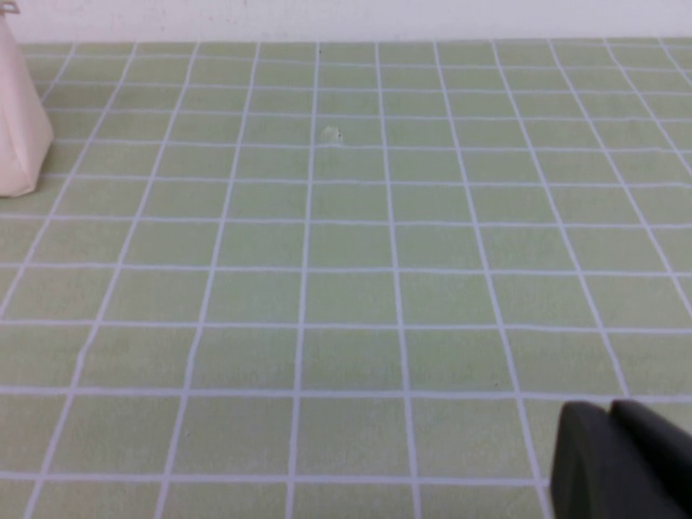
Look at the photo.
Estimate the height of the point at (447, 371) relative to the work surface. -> It's 0.0 cm up.
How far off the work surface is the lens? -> The camera is at 25.4 cm.
